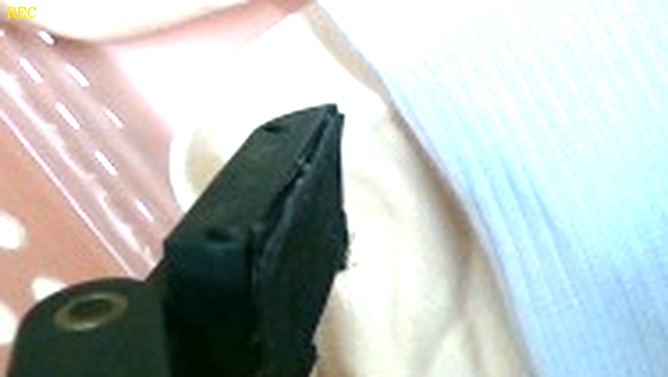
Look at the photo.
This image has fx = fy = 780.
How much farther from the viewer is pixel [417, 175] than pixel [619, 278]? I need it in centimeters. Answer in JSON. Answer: {"answer_cm": 2.2}
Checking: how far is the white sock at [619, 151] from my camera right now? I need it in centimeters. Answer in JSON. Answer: {"answer_cm": 11.5}
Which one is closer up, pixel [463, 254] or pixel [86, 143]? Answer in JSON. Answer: {"answer": "pixel [463, 254]"}
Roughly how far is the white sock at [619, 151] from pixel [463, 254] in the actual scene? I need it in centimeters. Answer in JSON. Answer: {"answer_cm": 3.6}
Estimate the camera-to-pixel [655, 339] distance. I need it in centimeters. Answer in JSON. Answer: {"answer_cm": 11.6}
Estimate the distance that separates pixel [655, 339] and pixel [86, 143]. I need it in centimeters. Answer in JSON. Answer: {"answer_cm": 11.1}
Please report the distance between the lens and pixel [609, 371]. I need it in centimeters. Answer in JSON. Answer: {"answer_cm": 11.8}
